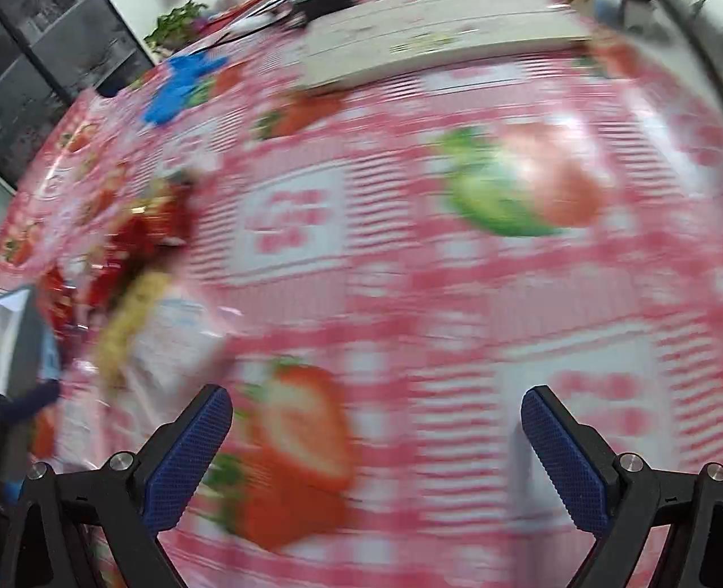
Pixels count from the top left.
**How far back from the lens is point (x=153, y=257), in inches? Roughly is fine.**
8 inches

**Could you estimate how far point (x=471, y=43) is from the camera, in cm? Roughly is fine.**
21 centimetres

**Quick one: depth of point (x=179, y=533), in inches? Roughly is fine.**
5 inches

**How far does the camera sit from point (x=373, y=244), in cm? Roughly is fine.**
17 centimetres

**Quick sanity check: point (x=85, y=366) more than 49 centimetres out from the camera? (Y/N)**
N

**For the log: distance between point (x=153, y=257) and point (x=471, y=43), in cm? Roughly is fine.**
28 centimetres

